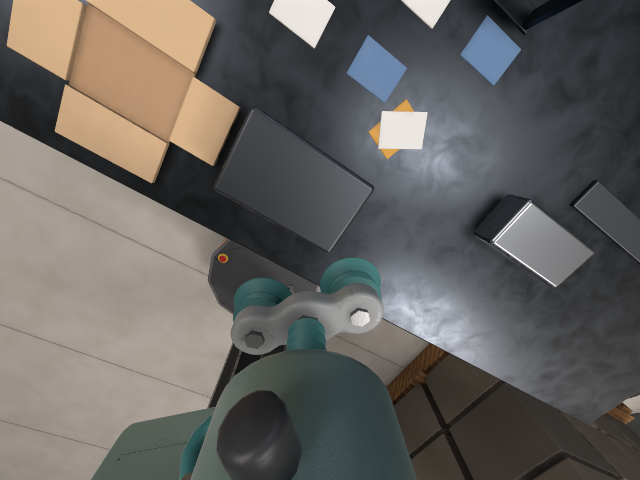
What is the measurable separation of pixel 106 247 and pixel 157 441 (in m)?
1.344

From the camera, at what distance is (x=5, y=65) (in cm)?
36.8

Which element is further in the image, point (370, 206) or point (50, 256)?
point (50, 256)

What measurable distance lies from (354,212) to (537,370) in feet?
2.415

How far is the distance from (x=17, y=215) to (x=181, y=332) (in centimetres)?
107.4

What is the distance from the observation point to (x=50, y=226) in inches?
51.81

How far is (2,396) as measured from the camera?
176.6 cm

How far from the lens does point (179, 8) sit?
0.344m

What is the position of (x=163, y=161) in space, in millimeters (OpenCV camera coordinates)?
(-279, -140, 427)

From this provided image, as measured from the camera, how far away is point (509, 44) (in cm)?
38.2

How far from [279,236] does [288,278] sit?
2.459 ft

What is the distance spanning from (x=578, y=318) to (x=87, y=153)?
1126 mm

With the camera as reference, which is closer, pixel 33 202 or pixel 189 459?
pixel 189 459

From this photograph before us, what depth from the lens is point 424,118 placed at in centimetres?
41.4

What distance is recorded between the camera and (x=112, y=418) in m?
1.902

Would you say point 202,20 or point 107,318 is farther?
point 107,318

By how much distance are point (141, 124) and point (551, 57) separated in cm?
68.6

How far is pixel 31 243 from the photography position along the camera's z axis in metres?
1.347

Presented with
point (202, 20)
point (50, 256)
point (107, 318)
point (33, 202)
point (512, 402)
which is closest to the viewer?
point (202, 20)

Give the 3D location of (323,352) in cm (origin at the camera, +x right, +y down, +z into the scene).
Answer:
(0.1, 2.9, 6.3)

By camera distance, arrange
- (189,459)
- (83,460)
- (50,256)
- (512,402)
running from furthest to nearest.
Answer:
1. (83,460)
2. (50,256)
3. (512,402)
4. (189,459)

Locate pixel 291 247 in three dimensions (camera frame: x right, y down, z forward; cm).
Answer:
(-5.9, 1.6, 49.9)

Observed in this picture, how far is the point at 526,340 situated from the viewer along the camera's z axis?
2.046 ft
